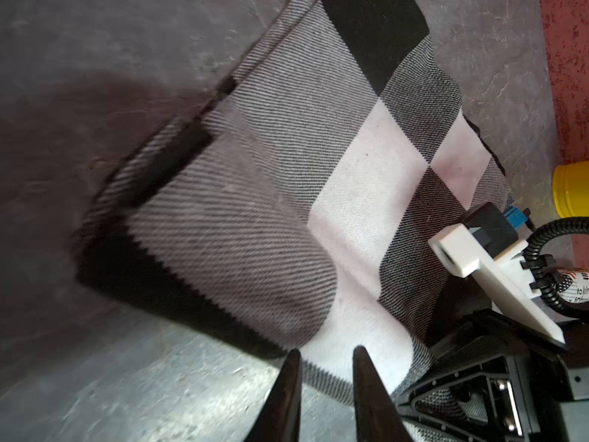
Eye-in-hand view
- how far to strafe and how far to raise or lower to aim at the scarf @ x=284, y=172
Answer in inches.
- 1.1 inches to the left, 1.6 inches up
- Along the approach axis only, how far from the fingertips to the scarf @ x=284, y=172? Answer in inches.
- about 3.7 inches
